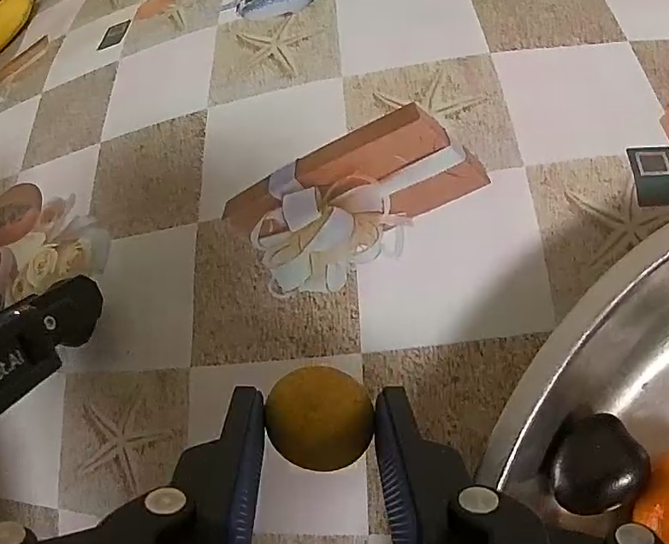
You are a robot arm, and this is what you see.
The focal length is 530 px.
From this vantage point, how far off is pixel (x=643, y=150), in millimeters? Digits only. 171
Compute the depth of pixel (x=263, y=526) in camera coordinates. Report lengths in millimeters. Digits only. 163
Report the depth value at pixel (x=206, y=275). Report lengths in millimeters. Digits only. 204
Can you tell how far pixel (x=422, y=252) is from the camera, in millimeters? Digits only. 183
